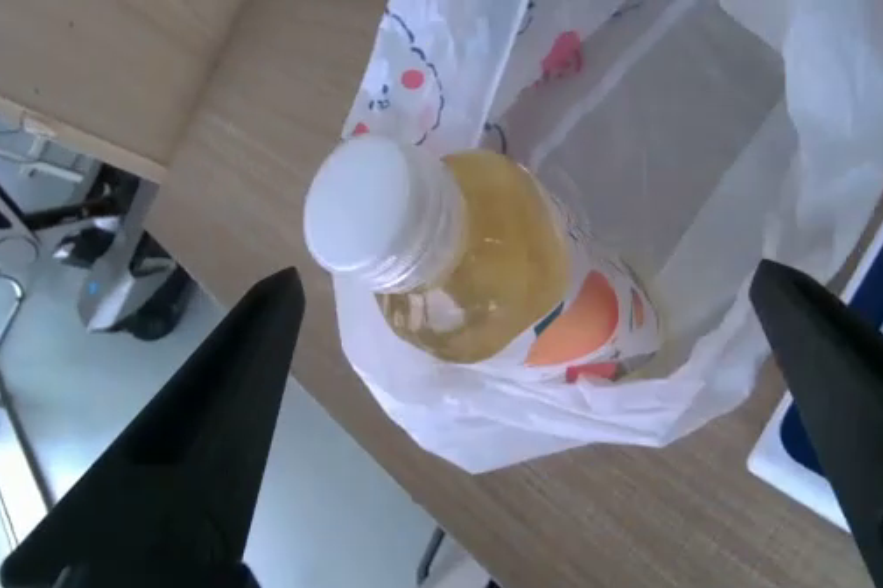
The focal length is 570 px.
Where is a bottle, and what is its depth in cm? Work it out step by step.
Location: (507, 296)
Endpoints: (411, 342), (547, 193)
Apparent size = sqrt((547 - 411)^2 + (342 - 193)^2) = 202 px
Actual size ≈ 6.3 cm
Depth = focal length * actual size / apparent size = 570 * 6.3 / 202 = 17.8 cm
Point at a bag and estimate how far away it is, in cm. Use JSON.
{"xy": [698, 114], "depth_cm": 27.8}
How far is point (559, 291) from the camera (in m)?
0.18
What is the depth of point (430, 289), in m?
0.16
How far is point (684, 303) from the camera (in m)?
0.26
